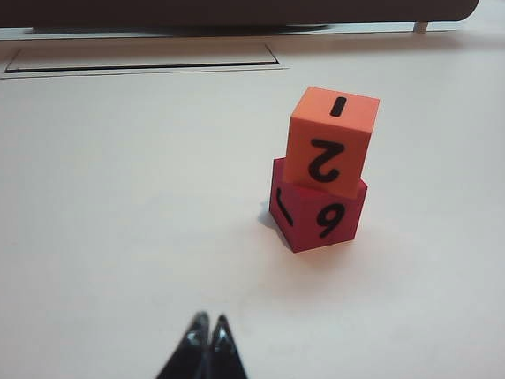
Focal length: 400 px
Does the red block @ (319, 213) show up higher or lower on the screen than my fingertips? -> The red block @ (319, 213) is higher in the 2D image.
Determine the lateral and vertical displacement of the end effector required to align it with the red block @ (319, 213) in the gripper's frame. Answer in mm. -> Move the gripper 55 mm right and 81 mm down.
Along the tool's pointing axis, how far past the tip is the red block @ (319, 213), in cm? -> 16.3 cm.
